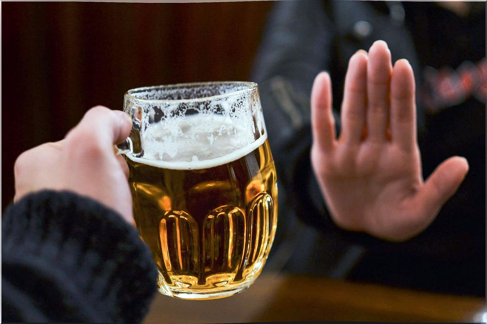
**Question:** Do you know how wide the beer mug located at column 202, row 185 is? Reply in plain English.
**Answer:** The span of the beer mug located at column 202, row 185 from edge to edge is 0.095 metres.

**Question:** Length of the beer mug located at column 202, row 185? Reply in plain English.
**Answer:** Along its longest axis, the beer mug located at column 202, row 185 measures 0.142 metres.

